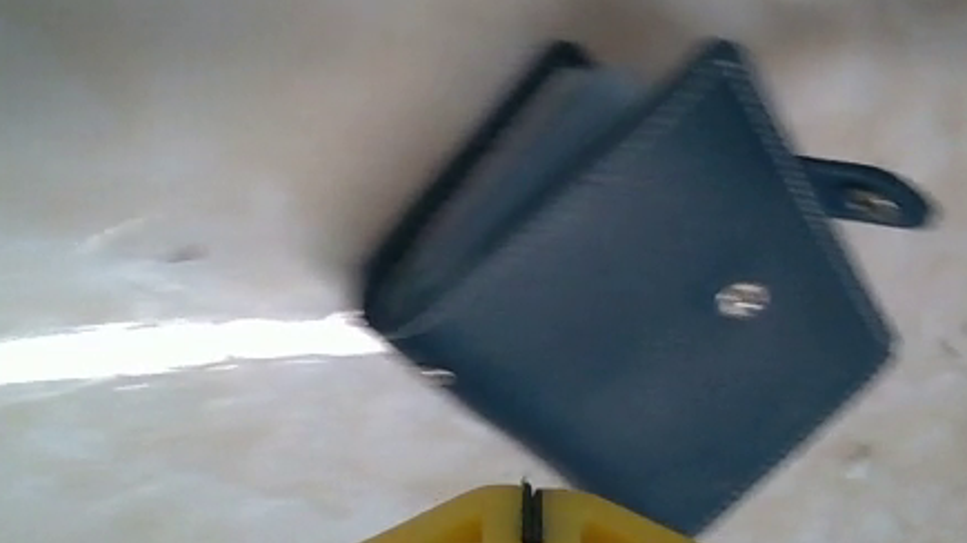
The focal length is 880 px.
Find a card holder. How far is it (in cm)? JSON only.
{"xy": [625, 281], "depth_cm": 16.4}
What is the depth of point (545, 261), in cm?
15.4
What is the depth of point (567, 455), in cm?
17.9
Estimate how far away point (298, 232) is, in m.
0.158
